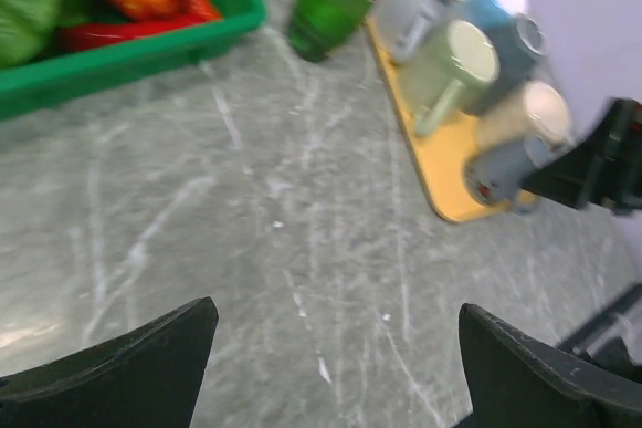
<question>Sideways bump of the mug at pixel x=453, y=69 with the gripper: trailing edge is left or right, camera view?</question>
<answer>left</answer>
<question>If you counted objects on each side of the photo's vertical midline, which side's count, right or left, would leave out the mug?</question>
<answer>left</answer>
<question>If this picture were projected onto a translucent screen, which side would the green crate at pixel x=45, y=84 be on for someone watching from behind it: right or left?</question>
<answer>right</answer>
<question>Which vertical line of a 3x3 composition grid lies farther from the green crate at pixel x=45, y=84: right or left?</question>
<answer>right</answer>
